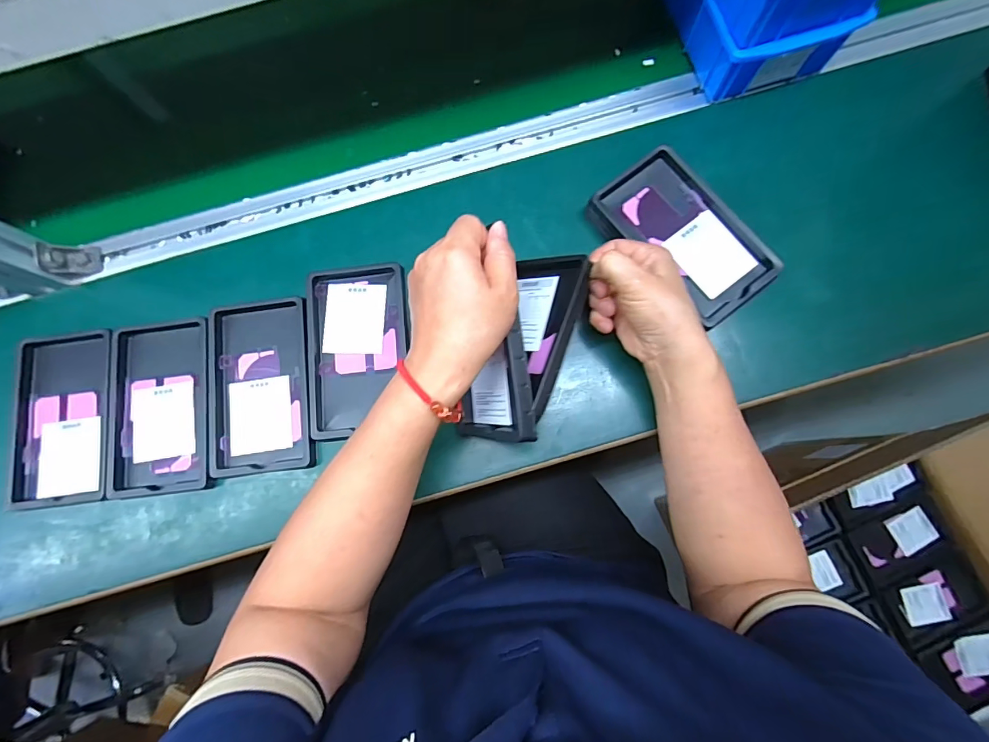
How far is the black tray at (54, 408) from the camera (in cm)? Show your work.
Edge pixels: (64, 337), (56, 505)
Physical size: about 16.0 cm
Size in pixels = sqrt((64 - 56)^2 + (505 - 337)^2) = 168 px
Focal length: about 450 px
Depth = focal length * physical size / size in pixels = 450 * 16.0 / 168 = 42.9 cm
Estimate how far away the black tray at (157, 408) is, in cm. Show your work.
Edge pixels: (159, 325), (161, 494)
Physical size: about 15.8 cm
Size in pixels = sqrt((161 - 159)^2 + (494 - 325)^2) = 169 px
Depth = focal length * physical size / size in pixels = 450 * 15.8 / 169 = 42.1 cm
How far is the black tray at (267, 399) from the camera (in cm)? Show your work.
Edge pixels: (251, 304), (262, 472)
Physical size: about 15.8 cm
Size in pixels = sqrt((262 - 251)^2 + (472 - 304)^2) = 168 px
Depth = focal length * physical size / size in pixels = 450 * 15.8 / 168 = 42.3 cm
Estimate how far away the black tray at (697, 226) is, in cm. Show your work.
Edge pixels: (622, 174), (747, 302)
Physical size: about 16.5 cm
Size in pixels = sqrt((747 - 622)^2 + (302 - 174)^2) = 179 px
Depth = focal length * physical size / size in pixels = 450 * 16.5 / 179 = 41.5 cm
